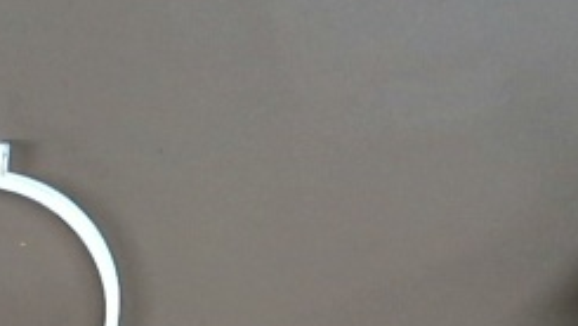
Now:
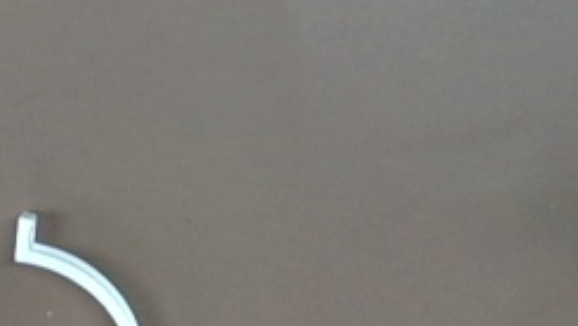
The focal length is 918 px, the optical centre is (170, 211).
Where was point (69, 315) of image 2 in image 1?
[42, 244]
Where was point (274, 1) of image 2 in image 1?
out of view
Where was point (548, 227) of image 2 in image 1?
[517, 156]
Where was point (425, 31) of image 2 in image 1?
out of view
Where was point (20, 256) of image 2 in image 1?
out of view
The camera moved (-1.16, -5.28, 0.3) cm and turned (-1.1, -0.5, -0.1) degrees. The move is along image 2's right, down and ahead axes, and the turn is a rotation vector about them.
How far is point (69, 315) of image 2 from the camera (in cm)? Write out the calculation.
Same point in image 1: (42, 244)
Lens distortion: small
With the camera's turn undone = (42, 244) rotated by (1.1, 0.5, 0.1) degrees = (50, 226)
Disparity in y = 226 − 315 = -89 px
Pixels from centre = 226 − 211 = 15 px
Depth = (focal length × move down − pixels from centre × move ahead) ÷ disparity = (918 × (-5.28) − 15 × 0.3) ÷ (-89) = (-4847.04 − 4.5) ÷ (-89) = -4851.54 ÷ (-89) = 54.5 cm
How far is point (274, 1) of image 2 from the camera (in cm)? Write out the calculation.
Same point in image 1: out of view, so can't triangulate
Estimated depth ≈ 52.4 cm
